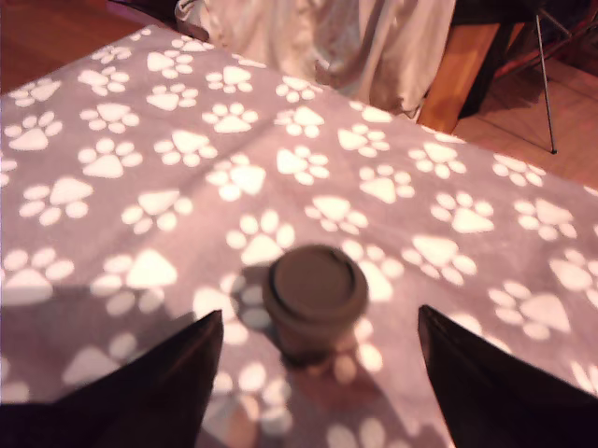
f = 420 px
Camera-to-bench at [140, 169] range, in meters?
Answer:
Around 0.227 meters.
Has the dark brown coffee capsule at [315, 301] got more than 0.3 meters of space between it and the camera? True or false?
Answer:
false
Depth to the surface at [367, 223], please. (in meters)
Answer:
The camera is 0.214 meters from the surface at [367, 223].
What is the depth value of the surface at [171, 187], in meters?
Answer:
Estimated at 0.219 meters.
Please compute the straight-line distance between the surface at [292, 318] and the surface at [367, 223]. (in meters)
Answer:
About 0.095 meters.
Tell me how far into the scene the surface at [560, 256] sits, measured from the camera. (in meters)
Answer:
Estimated at 0.209 meters.
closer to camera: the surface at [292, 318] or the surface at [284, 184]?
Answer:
The surface at [292, 318], it seems.
